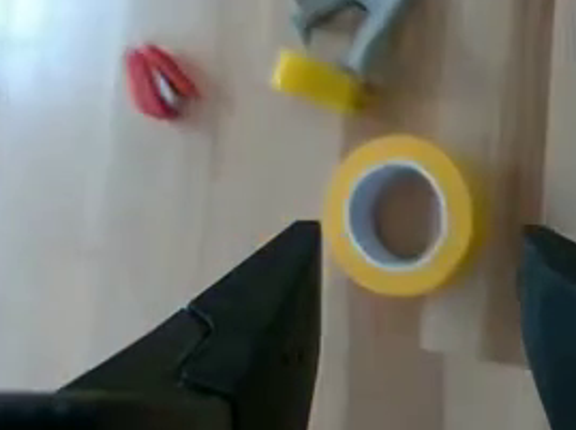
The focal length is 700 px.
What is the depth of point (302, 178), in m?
0.314
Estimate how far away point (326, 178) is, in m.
0.309
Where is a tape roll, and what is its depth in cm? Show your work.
Position in the image: (388, 274)
Edges: (344, 160), (456, 272)
Size in pixels = sqrt((456 - 344)^2 + (272 - 160)^2) = 158 px
Physical size ≈ 6.2 cm
Depth = focal length * physical size / size in pixels = 700 * 6.2 / 158 = 27.5 cm
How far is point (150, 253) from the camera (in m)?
0.344
